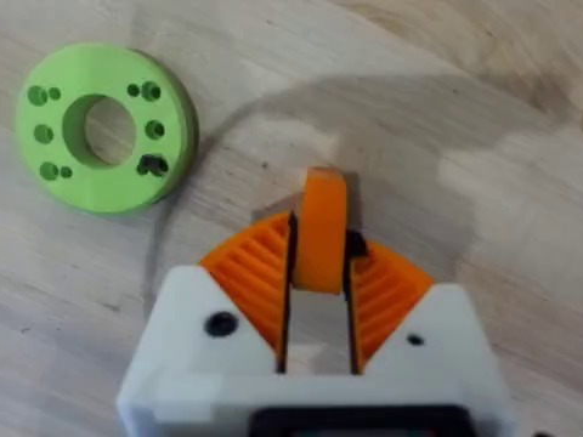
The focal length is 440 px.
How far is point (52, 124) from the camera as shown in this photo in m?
0.232

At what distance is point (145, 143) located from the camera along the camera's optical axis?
0.232m

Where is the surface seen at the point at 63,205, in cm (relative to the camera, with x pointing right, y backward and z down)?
(-13.1, -26.2, -0.7)

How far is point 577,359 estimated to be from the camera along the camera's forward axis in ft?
0.871

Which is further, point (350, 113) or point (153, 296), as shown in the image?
point (153, 296)

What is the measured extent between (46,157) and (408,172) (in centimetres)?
19.3

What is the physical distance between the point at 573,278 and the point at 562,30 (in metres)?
0.140

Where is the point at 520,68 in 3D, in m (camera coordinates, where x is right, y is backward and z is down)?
(0.123, -0.232, -0.081)

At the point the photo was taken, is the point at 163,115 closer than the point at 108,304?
Yes

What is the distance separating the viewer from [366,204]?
252 mm

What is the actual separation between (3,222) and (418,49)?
0.255 metres

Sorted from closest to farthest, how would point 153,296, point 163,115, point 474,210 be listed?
point 163,115, point 474,210, point 153,296

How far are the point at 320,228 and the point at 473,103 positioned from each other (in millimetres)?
121

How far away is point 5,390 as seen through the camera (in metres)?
0.289

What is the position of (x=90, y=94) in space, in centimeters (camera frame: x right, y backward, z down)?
(-10.1, -22.9, -6.3)

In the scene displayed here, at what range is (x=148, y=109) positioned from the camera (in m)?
0.228

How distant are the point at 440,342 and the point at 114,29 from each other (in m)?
0.224

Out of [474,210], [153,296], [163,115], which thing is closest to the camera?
[163,115]

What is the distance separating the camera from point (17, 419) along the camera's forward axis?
0.963 ft

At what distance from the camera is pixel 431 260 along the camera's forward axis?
0.844ft

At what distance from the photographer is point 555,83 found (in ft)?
0.764

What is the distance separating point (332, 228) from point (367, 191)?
0.232 feet
